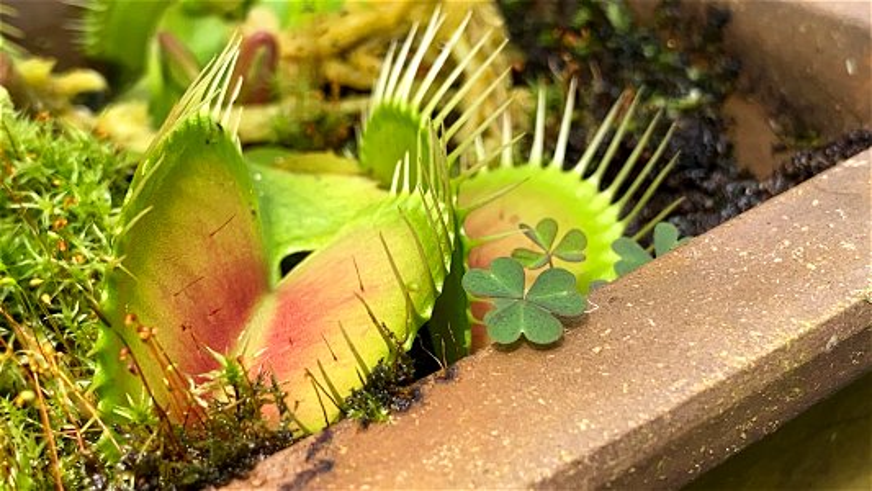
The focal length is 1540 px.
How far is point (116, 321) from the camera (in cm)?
12.4
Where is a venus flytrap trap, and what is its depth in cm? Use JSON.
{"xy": [239, 264], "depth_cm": 13.7}
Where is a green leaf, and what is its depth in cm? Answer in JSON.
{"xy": [522, 323], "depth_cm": 12.7}
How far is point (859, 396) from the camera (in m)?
0.152
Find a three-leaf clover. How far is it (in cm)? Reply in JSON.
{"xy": [525, 303], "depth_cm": 12.9}
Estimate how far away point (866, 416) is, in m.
0.154
